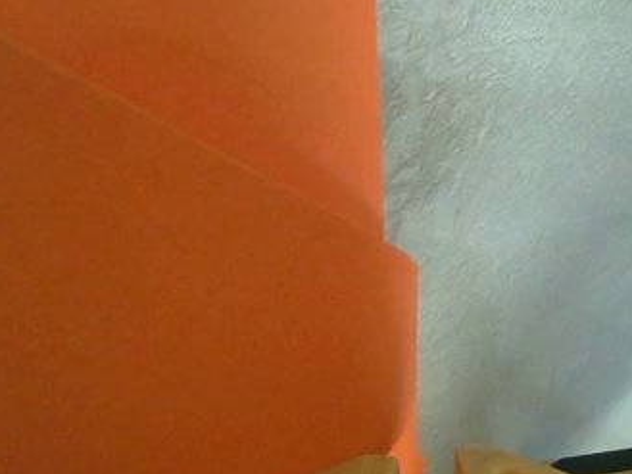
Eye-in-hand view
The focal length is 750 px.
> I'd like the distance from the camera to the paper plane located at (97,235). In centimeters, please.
Looks like 6.4 centimeters.
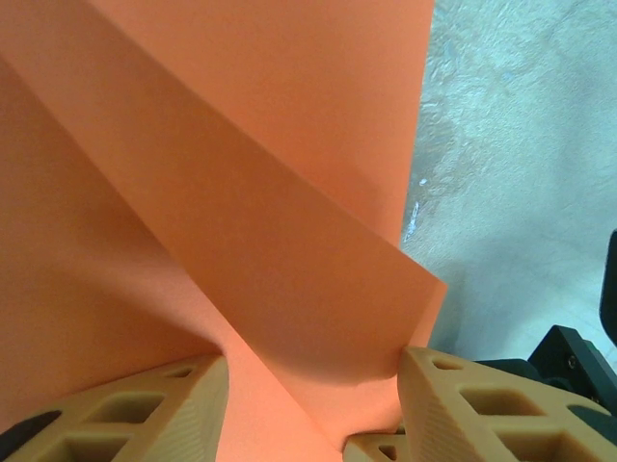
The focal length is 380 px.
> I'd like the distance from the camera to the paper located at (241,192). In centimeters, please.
Looks like 6.9 centimeters.
